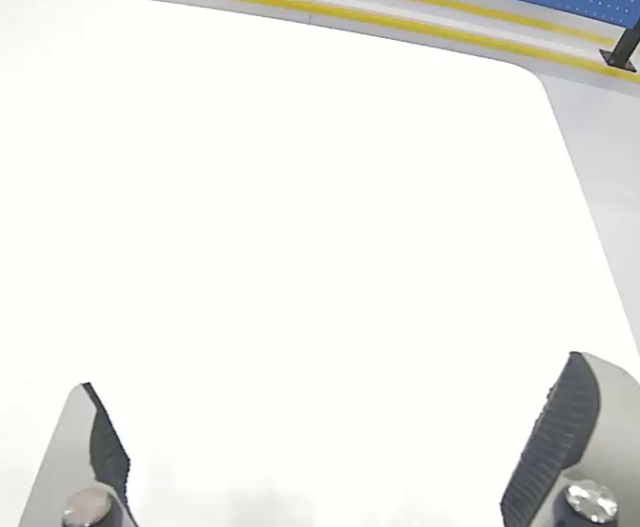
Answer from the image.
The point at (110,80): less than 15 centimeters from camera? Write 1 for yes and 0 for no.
0
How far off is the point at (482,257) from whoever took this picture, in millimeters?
around 275 millimeters
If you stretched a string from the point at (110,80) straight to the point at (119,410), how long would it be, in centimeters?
around 25.6 centimeters
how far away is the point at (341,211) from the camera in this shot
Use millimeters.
around 286 millimeters
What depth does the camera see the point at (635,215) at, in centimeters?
around 141.3 centimeters
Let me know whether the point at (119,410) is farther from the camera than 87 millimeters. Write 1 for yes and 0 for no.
1
